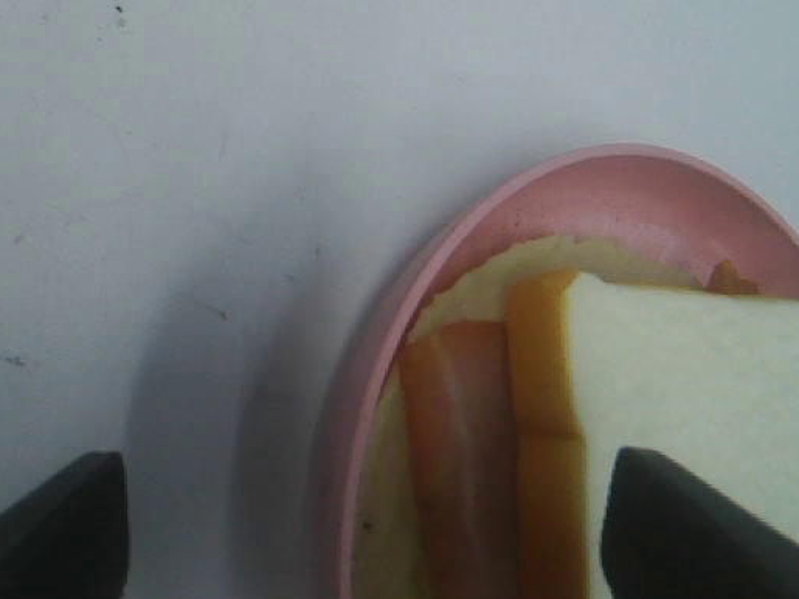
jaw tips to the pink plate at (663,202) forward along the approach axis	12.2 cm
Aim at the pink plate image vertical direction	up
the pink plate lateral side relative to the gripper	right
